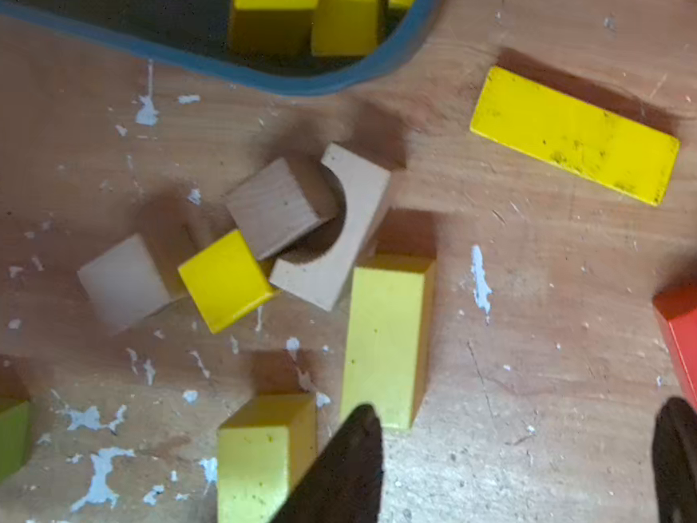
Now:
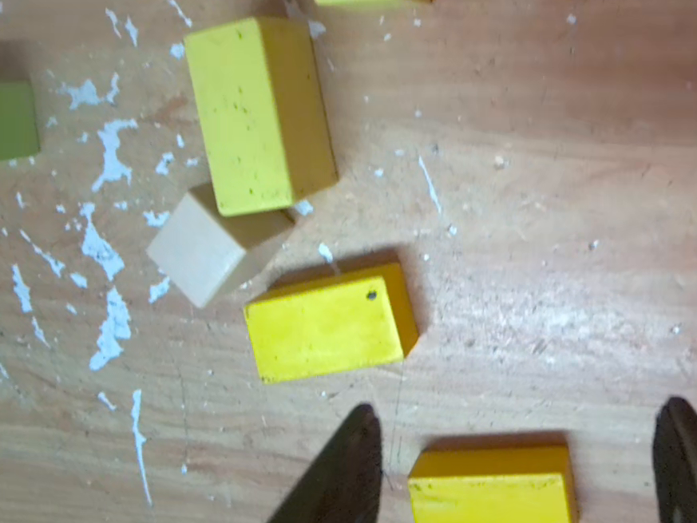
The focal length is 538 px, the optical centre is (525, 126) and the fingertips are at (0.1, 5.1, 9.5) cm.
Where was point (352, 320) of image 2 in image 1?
out of view
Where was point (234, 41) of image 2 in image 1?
[264, 443]
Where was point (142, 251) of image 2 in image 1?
out of view
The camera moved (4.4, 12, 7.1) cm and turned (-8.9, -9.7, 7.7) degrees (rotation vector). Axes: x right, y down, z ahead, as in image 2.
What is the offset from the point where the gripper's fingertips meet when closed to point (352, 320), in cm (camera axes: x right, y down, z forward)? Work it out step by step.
In image 1: out of view, so can't triangulate
Estimated depth: about 19.5 cm
Right of the camera: about -6.3 cm
Down from the camera: about 6.6 cm
Offset = (right, down, depth) - fingertips = (-6.3, 6.6, 19.5) - (0.1, 5.1, 9.5) = (-6.4, 1.5, 10.0) cm
Is that point where the fingertips would close? no
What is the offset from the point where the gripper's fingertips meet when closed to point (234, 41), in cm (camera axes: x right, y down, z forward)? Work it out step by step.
In image 1: (264, 443)
Lens distortion: small, but non-square pixels can throw off triangulation
Estimated depth: about 17.7 cm
Right of the camera: about -9.6 cm
Down from the camera: about -2.6 cm
Offset = (right, down, depth) - fingertips = (-9.6, -2.6, 17.7) - (0.1, 5.1, 9.5) = (-9.7, -7.7, 8.2) cm
Is that point where the fingertips would close? no
